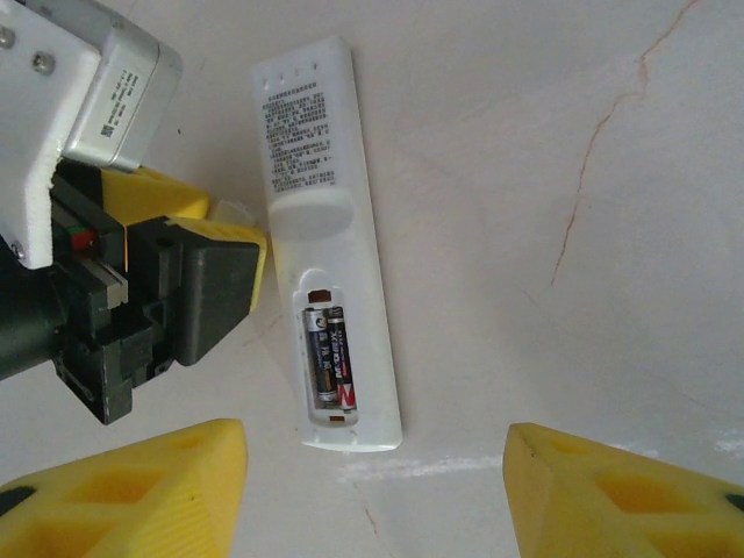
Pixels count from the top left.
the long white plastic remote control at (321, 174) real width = 4.7 cm
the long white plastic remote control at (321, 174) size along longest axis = 17.6 cm
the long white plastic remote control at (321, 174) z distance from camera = 19.4 cm
